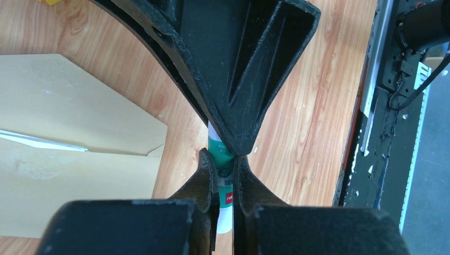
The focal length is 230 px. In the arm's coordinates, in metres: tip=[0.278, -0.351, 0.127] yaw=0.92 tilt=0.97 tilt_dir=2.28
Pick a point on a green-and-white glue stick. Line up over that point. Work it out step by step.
Green-and-white glue stick: at (222, 156)
Where the gripper would land: (197, 149)
Offset right in the picture: about -0.008 m, after correcting for the viewing angle (in raw pixels, the point is right of the landing spot)
Offset up in the picture: about 0.001 m
Picture right, in the arm's axes = (cos(yaw), sin(yaw)) = (cos(0.92), sin(0.92)) = (0.606, 0.796)
Picture up, in the arm's axes = (-sin(yaw), cos(yaw)) = (-0.796, 0.606)
Move = offset right * picture right + offset up * picture up = -0.008 * (0.606, 0.796) + 0.001 * (-0.796, 0.606) = (-0.006, -0.006) m
Goal = tip + move = (0.278, -0.351) + (-0.006, -0.006) = (0.272, -0.357) m
Length of the move = sqrt((-0.006)^2 + (-0.006)^2) = 0.008 m
Lined up before moving (within 0.02 m)? 0.008 < 0.02, so yes
